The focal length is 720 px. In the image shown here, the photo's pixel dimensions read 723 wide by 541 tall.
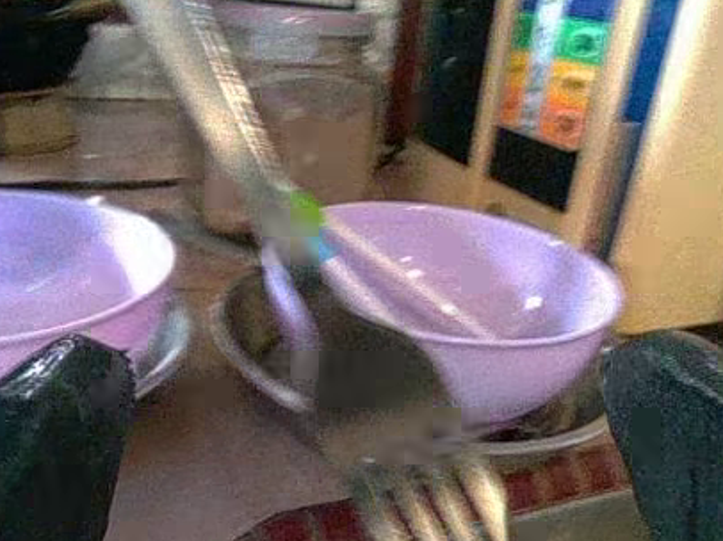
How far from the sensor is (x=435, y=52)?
1.523ft

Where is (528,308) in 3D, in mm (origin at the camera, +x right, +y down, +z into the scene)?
(73, 17, 320)

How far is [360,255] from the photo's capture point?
1.026 ft

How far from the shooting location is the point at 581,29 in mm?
347

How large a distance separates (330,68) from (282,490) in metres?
0.258

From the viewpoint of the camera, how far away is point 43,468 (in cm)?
6.6

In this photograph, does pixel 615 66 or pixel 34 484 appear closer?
pixel 34 484

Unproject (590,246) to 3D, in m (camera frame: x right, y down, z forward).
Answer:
(0.109, -0.011, 0.350)

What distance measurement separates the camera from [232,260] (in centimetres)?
43.4

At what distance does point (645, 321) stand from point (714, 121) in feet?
0.312

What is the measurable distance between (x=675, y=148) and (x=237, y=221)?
9.60 inches

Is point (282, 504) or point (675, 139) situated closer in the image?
point (282, 504)

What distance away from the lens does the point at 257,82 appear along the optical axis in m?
0.410

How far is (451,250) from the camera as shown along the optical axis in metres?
0.345

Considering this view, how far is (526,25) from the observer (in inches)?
15.01

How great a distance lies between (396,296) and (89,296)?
5.09 inches

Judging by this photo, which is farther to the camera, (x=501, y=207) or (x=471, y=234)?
(x=501, y=207)
